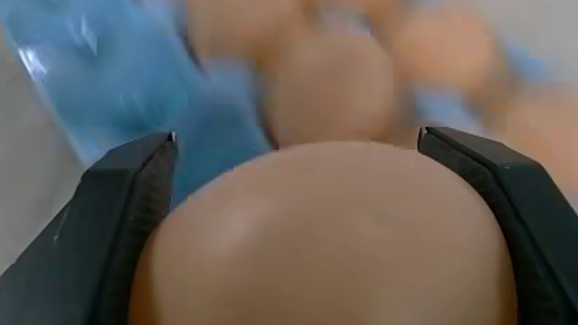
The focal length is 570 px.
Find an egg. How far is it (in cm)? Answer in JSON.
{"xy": [325, 297], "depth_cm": 6.0}
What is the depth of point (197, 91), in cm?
18.4
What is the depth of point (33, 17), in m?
0.233
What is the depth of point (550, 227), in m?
0.067
